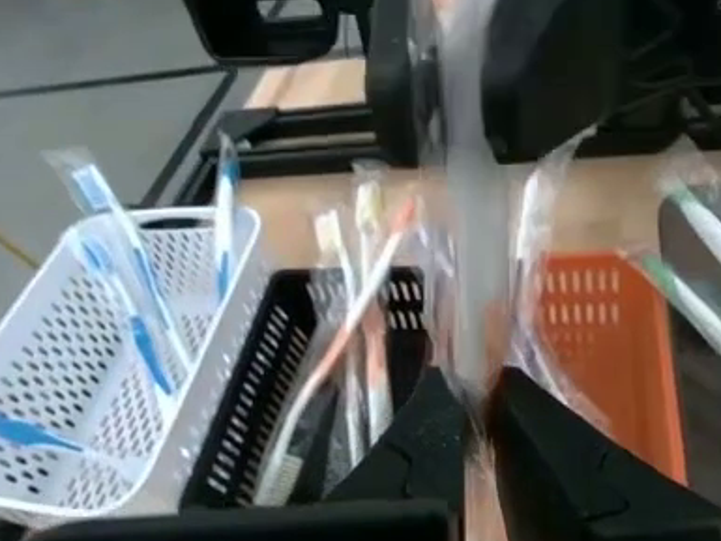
Do you think the black bin seen at (x=268, y=390) or the wrapped toothbrush seen at (x=469, y=375) is closer to the camera?
the wrapped toothbrush
Estimate how far from the lens the spot at pixel (x=296, y=410) is. Report lengths in centimeters. No need to be exact.
32 centimetres
Find the depth of the spot at pixel (x=534, y=70). Report lengths in centimeters. No need to be exact.
7 centimetres
How far away does the spot at pixel (x=384, y=339) sit from the point where this was shot (centimeters)? No need to be exact.
34 centimetres
Depth of the spot at pixel (x=287, y=118) from the viewer (centimeters)? No need to be exact.
57 centimetres
camera to the spot at pixel (x=165, y=57) distance pls
Report lengths in centimeters. No need to be exact.
297 centimetres
what is distance of the spot at pixel (x=573, y=307) to the camera
Report lengths in centimeters. No need to be exact.
34 centimetres
